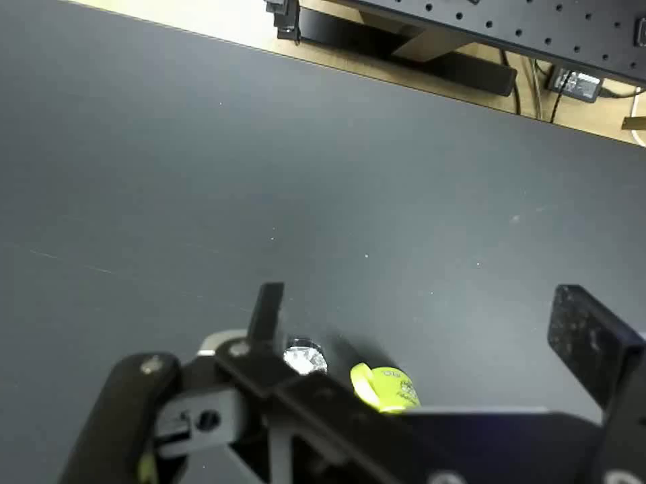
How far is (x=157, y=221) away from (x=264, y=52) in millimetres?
240

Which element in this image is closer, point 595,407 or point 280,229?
point 280,229

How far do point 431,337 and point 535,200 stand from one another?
22.2cm

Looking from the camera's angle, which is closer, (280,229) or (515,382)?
(280,229)

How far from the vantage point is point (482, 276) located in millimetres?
640

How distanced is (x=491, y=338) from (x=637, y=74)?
14.42 inches

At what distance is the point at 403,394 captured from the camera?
1.990 ft

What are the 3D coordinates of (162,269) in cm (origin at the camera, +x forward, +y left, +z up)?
(62.9, 20.4, -3.6)

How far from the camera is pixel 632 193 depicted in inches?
24.18

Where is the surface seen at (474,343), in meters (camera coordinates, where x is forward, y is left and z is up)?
(0.666, -0.205, -0.138)

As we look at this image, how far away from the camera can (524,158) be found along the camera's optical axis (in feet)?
1.971

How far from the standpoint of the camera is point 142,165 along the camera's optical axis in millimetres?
595

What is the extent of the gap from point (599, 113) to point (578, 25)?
3.346ft

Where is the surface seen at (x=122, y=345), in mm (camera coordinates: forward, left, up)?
(656, 266, -138)

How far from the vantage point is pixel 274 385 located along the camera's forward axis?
9.7cm

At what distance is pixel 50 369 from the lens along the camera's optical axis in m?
0.664

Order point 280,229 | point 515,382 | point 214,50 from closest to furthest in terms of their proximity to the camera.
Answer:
point 214,50
point 280,229
point 515,382

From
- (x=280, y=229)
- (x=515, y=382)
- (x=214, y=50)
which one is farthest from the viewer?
(x=515, y=382)

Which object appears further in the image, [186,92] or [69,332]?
[69,332]

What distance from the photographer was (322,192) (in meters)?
0.608

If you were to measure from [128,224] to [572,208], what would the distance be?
1.820 feet

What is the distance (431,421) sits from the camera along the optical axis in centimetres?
9.4

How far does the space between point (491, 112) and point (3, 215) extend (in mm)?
603
